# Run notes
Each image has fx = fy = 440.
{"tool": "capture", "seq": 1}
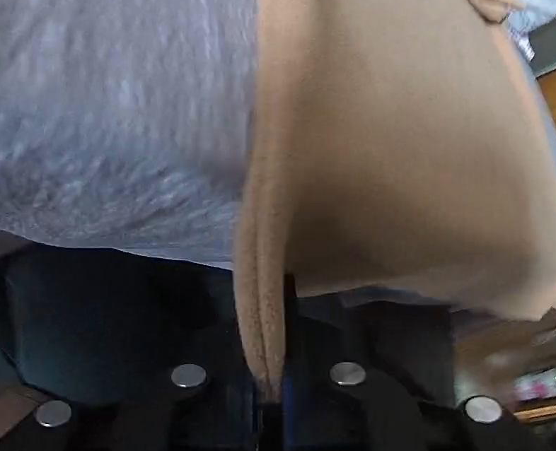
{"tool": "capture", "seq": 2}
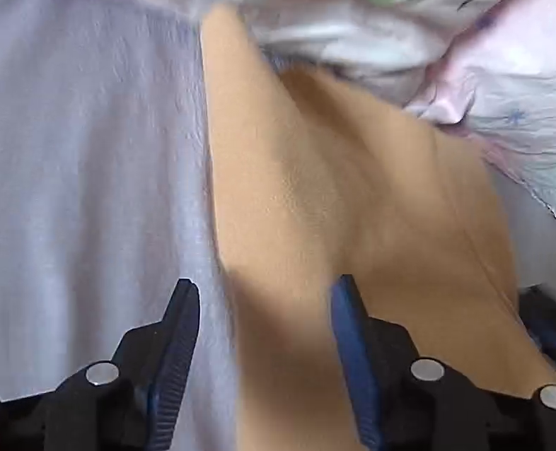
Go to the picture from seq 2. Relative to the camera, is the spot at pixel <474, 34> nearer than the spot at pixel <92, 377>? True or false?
False.
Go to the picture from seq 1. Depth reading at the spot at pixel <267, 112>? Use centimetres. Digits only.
9.3
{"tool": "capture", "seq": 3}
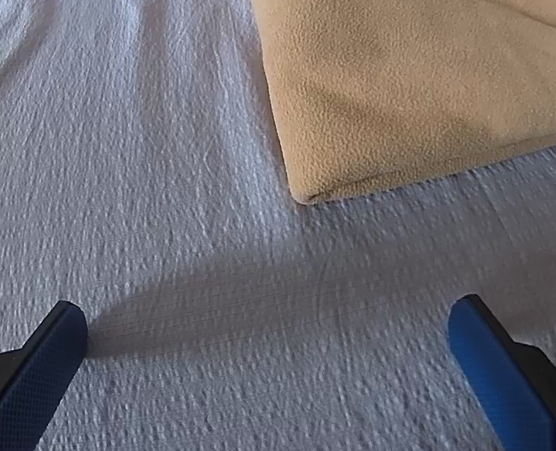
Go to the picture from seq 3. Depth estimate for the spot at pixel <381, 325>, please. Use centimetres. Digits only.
11.8
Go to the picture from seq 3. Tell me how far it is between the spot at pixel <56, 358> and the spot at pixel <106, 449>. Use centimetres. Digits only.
2.8
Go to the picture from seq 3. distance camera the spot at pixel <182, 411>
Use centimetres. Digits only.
10.6
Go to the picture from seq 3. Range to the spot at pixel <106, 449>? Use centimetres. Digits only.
9.9
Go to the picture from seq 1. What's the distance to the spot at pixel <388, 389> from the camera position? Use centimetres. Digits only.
7.6
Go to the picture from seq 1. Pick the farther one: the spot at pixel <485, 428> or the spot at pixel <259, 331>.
spot at pixel <259, 331>
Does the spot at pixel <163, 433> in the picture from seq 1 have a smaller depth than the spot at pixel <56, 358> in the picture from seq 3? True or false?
True.
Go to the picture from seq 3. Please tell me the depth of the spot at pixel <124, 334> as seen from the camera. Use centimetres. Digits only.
11.5
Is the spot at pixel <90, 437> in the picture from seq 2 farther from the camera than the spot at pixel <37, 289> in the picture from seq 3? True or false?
False.
